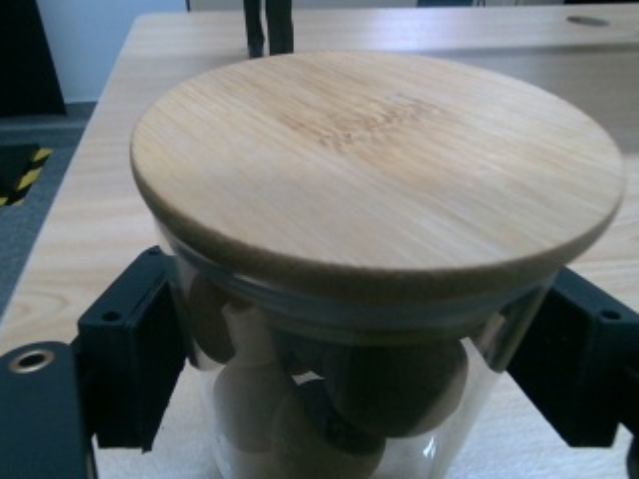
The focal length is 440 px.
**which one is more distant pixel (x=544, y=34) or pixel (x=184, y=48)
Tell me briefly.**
Pixel (x=544, y=34) is the more distant one.

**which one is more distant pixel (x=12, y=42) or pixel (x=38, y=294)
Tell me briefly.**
Pixel (x=12, y=42) is the more distant one.

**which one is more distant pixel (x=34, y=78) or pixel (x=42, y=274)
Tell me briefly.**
Pixel (x=34, y=78) is the more distant one.

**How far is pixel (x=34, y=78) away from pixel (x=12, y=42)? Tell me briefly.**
That's roughly 4.5in.

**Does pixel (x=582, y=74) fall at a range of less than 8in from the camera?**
No

